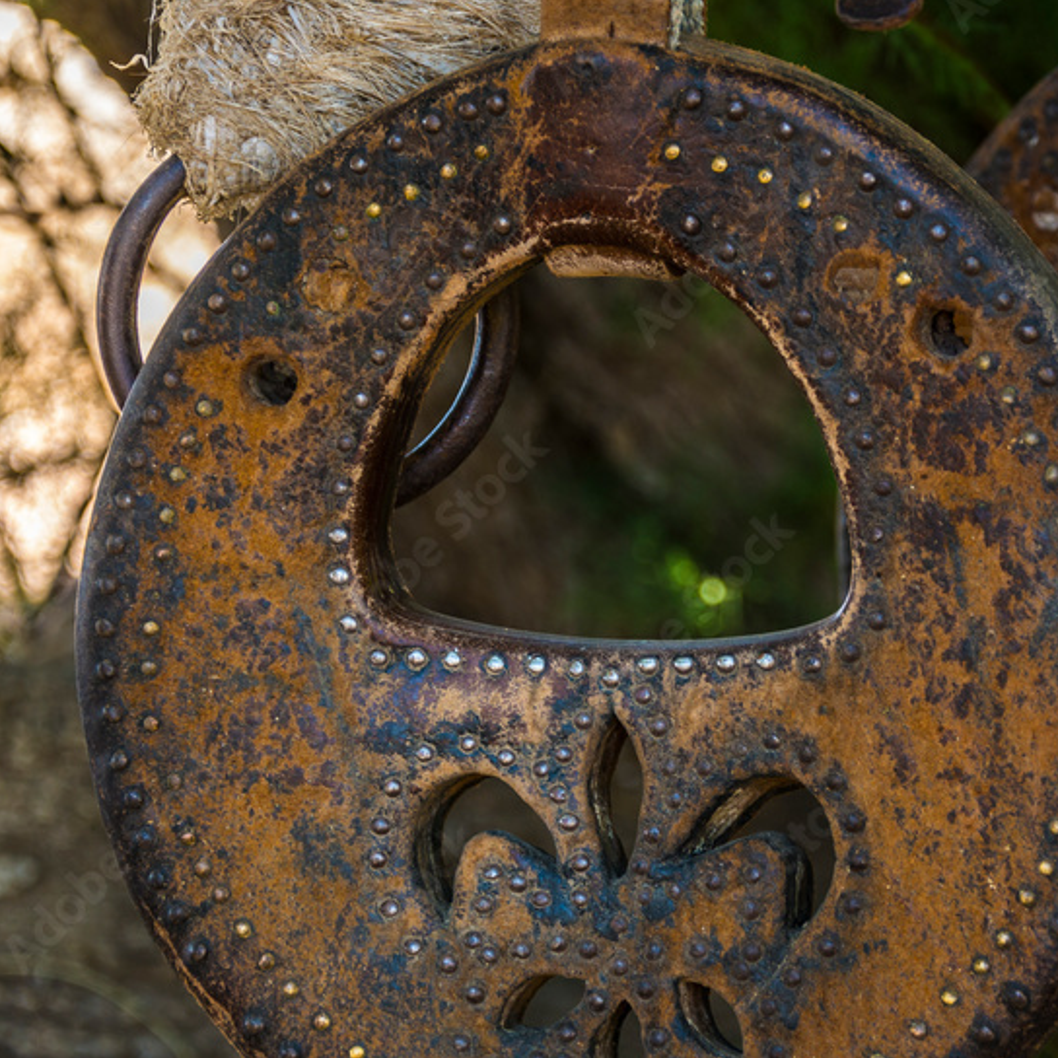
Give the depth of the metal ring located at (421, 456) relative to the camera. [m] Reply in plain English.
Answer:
In camera coordinates, the metal ring located at (421, 456) has a depth of 0.528 m.
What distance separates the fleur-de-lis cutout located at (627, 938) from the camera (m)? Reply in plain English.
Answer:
The fleur-de-lis cutout located at (627, 938) is at a depth of 0.492 m.
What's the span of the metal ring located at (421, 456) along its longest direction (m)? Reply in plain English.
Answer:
Measured end to end, the metal ring located at (421, 456) is approximately 0.088 m.
